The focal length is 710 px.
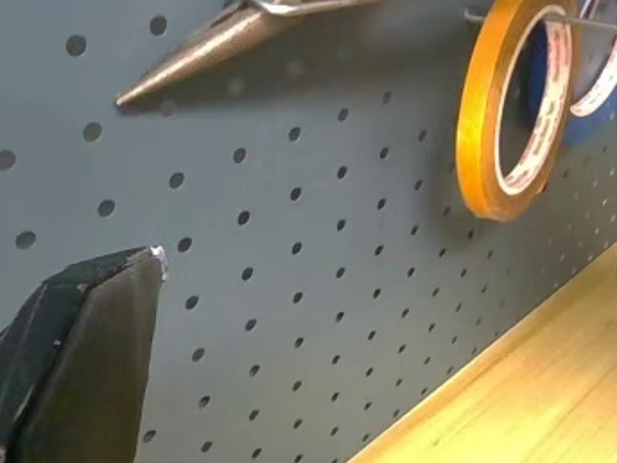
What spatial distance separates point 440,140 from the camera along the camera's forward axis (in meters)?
0.31

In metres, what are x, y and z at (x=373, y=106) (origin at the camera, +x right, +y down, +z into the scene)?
(0.025, -0.047, 0.268)

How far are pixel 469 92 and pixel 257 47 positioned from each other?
0.287 feet

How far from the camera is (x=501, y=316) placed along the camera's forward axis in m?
0.44

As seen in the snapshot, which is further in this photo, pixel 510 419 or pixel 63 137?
pixel 510 419

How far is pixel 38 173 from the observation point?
0.610 feet

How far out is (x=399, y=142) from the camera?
288mm

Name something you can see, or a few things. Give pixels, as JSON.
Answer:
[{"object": "yellow tape", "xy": [513, 96]}]

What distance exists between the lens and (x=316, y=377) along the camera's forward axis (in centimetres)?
32.1

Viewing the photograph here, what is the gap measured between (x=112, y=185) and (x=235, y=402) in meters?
0.12

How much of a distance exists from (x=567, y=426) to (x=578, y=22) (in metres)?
0.23

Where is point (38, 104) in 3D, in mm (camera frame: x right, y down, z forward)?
(-67, -32, 178)

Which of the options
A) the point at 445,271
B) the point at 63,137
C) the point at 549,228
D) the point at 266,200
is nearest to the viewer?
the point at 63,137

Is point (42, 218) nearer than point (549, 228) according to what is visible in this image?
Yes

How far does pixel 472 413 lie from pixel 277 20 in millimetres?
278

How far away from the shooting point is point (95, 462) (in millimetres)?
78

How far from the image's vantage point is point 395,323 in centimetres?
34.9

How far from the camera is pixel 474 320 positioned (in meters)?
0.41
